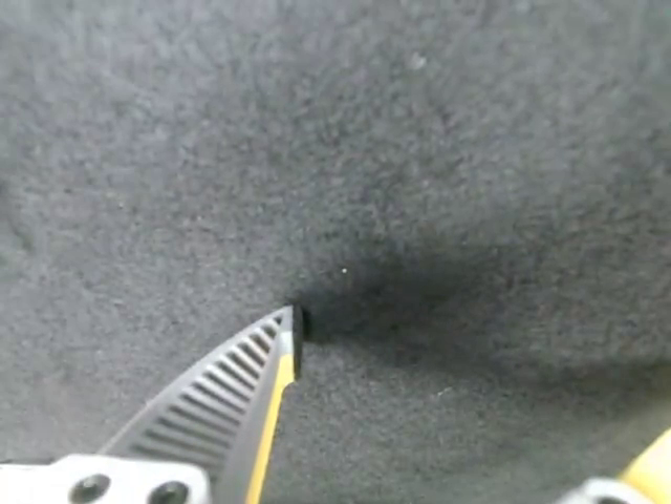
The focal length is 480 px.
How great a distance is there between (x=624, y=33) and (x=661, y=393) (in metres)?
0.086

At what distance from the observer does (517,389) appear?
11.7 centimetres

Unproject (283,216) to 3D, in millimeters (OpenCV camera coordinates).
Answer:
(-8, -6, 96)

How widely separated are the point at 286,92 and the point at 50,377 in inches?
4.82

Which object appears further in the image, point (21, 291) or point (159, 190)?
point (21, 291)

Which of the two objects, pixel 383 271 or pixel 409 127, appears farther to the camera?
pixel 383 271

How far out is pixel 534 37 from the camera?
7.0 centimetres

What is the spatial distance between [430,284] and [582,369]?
0.043 meters

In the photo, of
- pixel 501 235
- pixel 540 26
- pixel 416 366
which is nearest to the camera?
pixel 540 26

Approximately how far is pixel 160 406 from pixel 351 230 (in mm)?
49

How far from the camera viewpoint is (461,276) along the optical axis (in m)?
0.099

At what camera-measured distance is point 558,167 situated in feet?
0.267

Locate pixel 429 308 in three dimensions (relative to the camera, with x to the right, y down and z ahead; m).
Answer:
(0.023, 0.014, 0.106)

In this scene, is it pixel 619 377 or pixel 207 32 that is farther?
pixel 619 377

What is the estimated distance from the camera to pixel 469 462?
0.141 m

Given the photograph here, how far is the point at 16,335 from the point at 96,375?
25 millimetres

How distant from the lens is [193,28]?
0.076 metres

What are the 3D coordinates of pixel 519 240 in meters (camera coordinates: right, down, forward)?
(0.037, -0.001, 0.091)

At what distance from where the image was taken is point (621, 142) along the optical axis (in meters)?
0.077

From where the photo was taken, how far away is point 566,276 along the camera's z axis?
0.095 meters

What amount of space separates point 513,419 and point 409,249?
62 mm

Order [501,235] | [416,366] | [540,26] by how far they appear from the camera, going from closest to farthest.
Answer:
[540,26], [501,235], [416,366]

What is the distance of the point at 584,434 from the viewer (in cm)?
12.5
